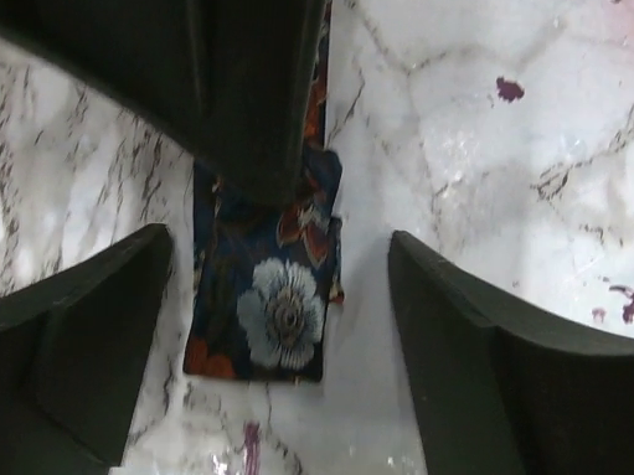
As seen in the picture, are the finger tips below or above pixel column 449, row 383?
above
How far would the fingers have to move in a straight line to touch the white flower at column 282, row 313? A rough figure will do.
~3 centimetres
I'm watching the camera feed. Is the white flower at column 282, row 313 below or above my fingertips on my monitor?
below
